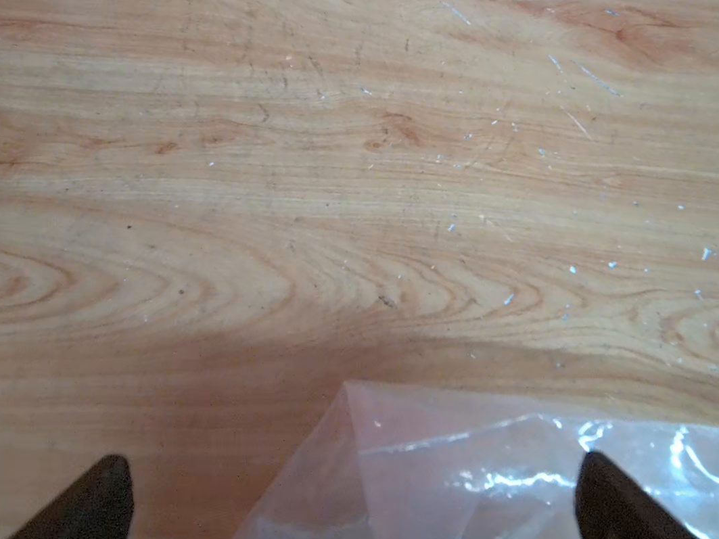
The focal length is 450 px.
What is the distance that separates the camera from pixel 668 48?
27.0 centimetres

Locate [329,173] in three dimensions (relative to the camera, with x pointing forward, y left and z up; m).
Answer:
(0.210, 0.014, 0.043)

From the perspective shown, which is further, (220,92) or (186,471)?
(220,92)

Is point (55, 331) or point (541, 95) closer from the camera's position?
point (55, 331)

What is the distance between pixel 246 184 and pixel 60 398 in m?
0.103

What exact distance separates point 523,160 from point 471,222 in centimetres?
4.7

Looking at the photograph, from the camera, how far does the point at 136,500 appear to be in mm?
150

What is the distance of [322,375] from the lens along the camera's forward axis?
6.75 inches

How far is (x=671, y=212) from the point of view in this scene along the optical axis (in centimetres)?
21.7

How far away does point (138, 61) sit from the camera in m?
0.229

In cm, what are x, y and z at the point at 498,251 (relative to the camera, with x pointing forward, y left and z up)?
(20.0, -6.0, 0.9)

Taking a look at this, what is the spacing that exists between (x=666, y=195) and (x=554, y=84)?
79mm

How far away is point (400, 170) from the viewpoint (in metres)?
0.214

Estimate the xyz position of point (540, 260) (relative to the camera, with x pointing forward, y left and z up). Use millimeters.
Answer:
(200, -78, 5)

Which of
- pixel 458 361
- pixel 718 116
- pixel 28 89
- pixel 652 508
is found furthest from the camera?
pixel 718 116

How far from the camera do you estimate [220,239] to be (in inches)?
7.50

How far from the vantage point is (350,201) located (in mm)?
204

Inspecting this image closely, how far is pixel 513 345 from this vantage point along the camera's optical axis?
18.3cm

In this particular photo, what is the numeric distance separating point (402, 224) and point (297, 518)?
0.364ft

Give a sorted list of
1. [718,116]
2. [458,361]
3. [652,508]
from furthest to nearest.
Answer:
[718,116] > [458,361] > [652,508]

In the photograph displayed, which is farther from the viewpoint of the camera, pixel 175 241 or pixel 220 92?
pixel 220 92

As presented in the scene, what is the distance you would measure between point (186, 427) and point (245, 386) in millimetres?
22

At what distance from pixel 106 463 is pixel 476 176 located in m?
0.181
